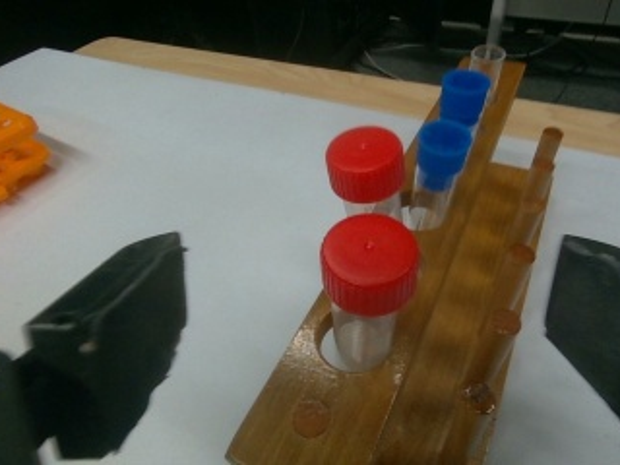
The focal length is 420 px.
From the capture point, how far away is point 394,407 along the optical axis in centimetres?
11.3

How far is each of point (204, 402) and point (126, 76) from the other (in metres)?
0.414

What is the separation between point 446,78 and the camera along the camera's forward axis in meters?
0.146

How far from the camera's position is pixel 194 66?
0.530 metres

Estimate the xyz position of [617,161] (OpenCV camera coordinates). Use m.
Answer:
(0.219, -0.050, 0.292)

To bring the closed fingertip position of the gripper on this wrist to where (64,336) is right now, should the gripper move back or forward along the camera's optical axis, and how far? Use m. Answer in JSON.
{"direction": "back", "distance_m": 0.054}

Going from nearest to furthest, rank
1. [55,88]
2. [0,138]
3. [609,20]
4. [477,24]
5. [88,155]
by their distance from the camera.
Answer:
1. [0,138]
2. [88,155]
3. [55,88]
4. [609,20]
5. [477,24]

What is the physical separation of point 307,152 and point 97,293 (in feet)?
0.941

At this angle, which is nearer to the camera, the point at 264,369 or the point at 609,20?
the point at 264,369

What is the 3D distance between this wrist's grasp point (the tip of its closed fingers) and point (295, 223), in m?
0.175

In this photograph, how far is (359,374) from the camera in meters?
0.116

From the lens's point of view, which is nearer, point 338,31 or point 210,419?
point 210,419

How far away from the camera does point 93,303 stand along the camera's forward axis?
2.50 inches

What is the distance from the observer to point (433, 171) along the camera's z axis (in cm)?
13.1

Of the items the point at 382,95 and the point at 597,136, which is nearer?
the point at 597,136

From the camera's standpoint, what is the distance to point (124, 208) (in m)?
0.318

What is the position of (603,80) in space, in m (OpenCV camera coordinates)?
(1.078, -0.558, 1.501)

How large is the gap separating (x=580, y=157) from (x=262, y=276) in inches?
9.61

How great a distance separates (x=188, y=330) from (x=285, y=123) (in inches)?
8.35

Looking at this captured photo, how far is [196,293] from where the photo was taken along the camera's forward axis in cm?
25.4

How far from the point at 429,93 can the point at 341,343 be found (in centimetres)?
36.9

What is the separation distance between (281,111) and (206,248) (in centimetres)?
17.2

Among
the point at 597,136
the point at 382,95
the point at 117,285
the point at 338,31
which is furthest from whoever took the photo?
the point at 338,31

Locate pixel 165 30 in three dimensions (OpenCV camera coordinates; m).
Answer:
(-0.511, -0.718, 1.499)

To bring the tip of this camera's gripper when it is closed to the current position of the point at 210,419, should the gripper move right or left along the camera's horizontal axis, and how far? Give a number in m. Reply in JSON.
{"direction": "left", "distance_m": 0.059}

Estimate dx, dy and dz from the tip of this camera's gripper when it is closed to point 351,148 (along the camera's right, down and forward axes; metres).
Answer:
(-0.001, -0.031, 0.000)

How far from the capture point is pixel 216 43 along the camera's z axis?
155.9cm
